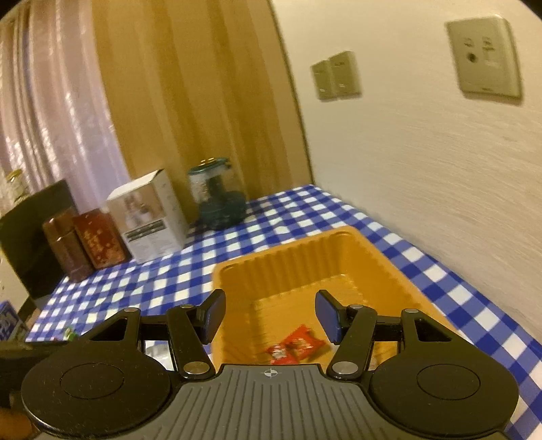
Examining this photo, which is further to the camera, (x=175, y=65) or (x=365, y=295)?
(x=175, y=65)

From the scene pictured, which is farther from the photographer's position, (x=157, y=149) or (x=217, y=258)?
(x=157, y=149)

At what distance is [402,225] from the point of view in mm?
408

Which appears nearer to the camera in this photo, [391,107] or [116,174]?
[391,107]

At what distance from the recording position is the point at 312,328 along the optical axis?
0.983 ft

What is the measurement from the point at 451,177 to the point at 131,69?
74.0 centimetres

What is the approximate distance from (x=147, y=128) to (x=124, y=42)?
0.276m

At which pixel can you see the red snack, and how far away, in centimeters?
[298,343], 26.4 centimeters

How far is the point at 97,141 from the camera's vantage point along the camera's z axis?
1219 mm

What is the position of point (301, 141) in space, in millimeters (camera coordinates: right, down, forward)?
(92, -269, 703)

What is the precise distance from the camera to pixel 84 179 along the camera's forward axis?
50.32 inches

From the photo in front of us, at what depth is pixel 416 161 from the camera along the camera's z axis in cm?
32.2

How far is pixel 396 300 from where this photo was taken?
247 millimetres

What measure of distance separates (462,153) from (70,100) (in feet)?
6.051

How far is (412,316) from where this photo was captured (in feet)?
0.261

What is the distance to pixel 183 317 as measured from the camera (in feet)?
0.281

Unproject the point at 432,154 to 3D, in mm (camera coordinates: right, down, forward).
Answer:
(222, -109, 283)

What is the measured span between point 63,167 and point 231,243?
4.898 ft
